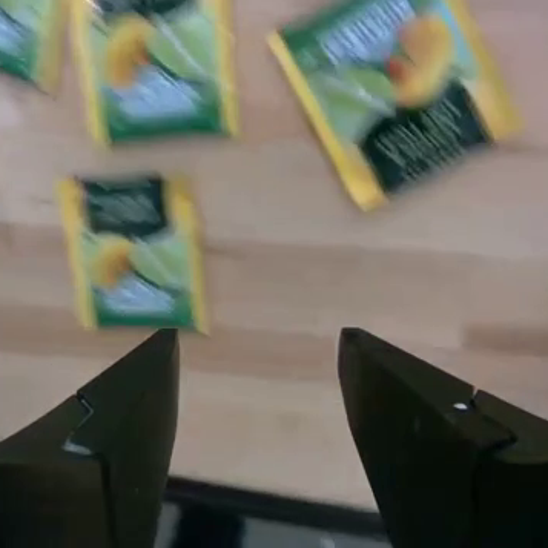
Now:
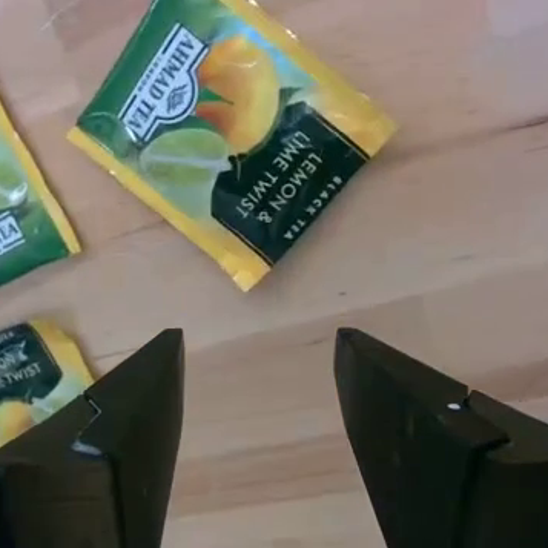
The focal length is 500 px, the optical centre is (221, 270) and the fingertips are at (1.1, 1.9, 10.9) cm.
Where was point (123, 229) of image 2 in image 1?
[278, 130]
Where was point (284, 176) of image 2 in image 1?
[425, 133]
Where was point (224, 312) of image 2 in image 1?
[329, 222]
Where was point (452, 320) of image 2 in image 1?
[489, 280]
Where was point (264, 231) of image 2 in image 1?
[392, 169]
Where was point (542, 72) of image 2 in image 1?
out of view
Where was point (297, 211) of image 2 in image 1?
[422, 162]
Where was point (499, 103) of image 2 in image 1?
out of view
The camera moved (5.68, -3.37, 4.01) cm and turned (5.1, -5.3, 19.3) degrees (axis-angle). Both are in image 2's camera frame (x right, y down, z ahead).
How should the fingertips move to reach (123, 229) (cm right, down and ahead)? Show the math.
In image 1: (278, 130)
Lens distortion: small
Corrected for the turn = (278, 130) rotated by (-5.1, 5.3, -19.3) degrees = (281, 157)
Shift in x = 281 - 123 = 158 px
Pixels from centre = 281 - 221 = 60 px
Depth = (focal length * move right - pixels from centre * move ahead) / shift = (500 * 5.68 - 60 * 4.01) / 158 = (2840 - 240.6) / 158 = 2599.4 / 158 = 16.5 cm
Right of the camera = (x - centre x) * depth / focal length = (123 - 221) * 16.5 / 500 = -3.2 cm
Down from the camera = (y - centre y) * depth / focal length = (229 - 270) * 16.5 / 500 = -1.4 cm
From the fingertips = (right, down, depth) - fingertips = (-3.2, -1.4, 16.5) - (1.1, 1.9, 10.9) = (-4.3, -3.3, 5.6) cm
Is that point where the fingertips would close? no
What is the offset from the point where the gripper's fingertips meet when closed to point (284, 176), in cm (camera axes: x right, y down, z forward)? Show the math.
In image 1: (425, 133)
Lens distortion: small
Corrected for the turn = (425, 133) rotated by (-5.1, 5.3, -19.3) degrees = (423, 107)
Shift in x = 423 - 284 = 139 px
Pixels from centre = 423 - 221 = 202 px
Depth = (focal length * move right - pixels from centre * move ahead) / shift = (500 * 5.68 - 202 * 4.01) / 139 = (2840 - 810.02) / 139 = 2029.98 / 139 = 14.6 cm
Right of the camera = (x - centre x) * depth / focal length = (284 - 221) * 14.6 / 500 = 1.8 cm
Down from the camera = (y - centre y) * depth / focal length = (176 - 270) * 14.6 / 500 = -2.7 cm
From the fingertips = (right, down, depth) - fingertips = (1.8, -2.7, 14.6) - (1.1, 1.9, 10.9) = (0.7, -4.6, 3.7) cm
Is that point where the fingertips would close? no
